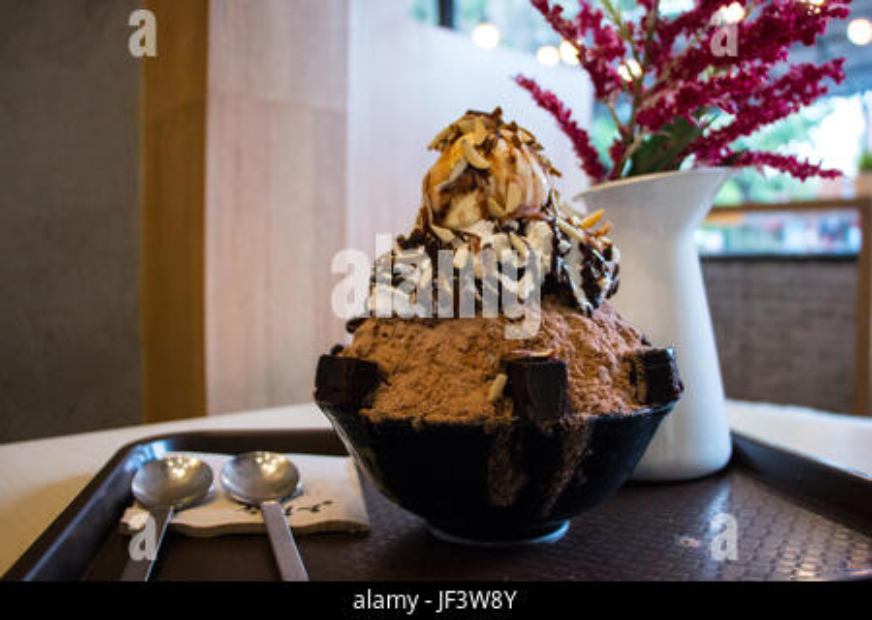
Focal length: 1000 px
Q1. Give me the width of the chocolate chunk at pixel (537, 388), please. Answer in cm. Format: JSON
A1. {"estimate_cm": 2.9}

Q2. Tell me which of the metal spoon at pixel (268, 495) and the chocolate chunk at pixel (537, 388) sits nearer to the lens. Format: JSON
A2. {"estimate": "chocolate chunk"}

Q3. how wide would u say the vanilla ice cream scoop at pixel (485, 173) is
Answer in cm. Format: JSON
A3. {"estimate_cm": 6.1}

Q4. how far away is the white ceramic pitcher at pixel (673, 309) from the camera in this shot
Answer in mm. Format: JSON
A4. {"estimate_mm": 588}

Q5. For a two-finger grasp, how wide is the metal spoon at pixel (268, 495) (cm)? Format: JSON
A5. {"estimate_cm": 3.4}

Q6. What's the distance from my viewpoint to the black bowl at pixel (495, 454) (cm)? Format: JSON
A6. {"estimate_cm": 43.3}

